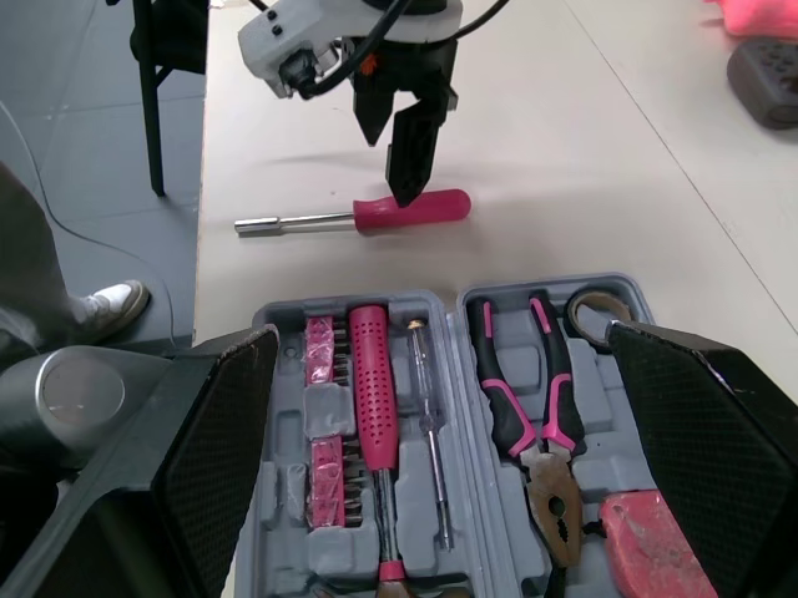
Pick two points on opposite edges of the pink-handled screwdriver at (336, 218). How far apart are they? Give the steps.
True span ≈ 17.5 cm
Opposite edges: (237, 231), (470, 202)
Span in the image = √((470 − 237)² + (231 − 202)²) = 235 px
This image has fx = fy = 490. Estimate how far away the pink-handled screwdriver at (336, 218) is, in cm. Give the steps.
Depth = focal length × true span / span in the image = 490 × 17.5 / 235 = 36.5 cm
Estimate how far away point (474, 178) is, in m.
0.389
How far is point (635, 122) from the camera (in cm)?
42.6
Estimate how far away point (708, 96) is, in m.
0.446
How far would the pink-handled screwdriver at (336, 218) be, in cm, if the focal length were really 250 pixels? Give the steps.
Depth = focal length × true span / span in the image = 250 × 17.5 / 235 = 18.6 cm
